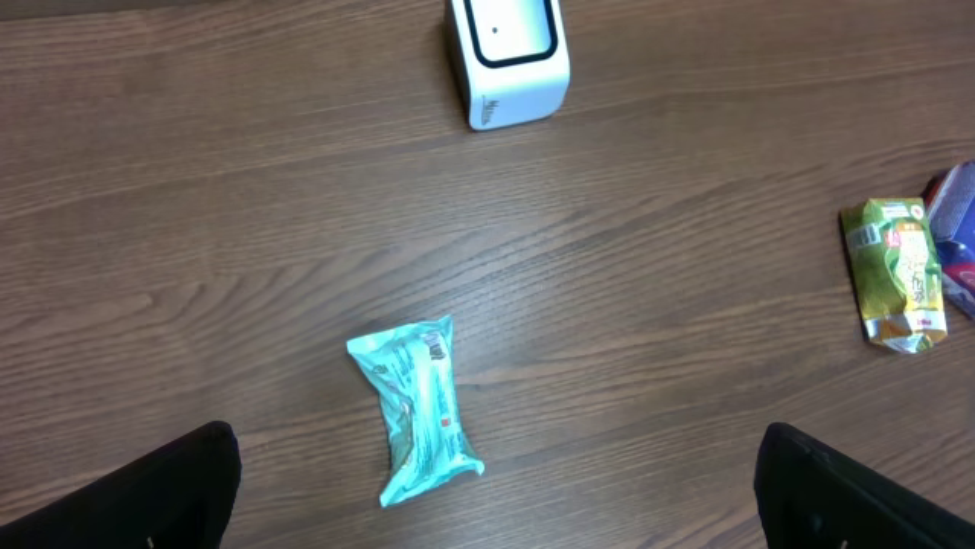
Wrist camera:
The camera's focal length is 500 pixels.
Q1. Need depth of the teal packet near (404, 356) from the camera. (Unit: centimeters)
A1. About 37.8cm.

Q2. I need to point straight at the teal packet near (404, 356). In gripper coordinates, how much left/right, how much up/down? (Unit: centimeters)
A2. Left by 6.5cm, then down by 14.9cm.

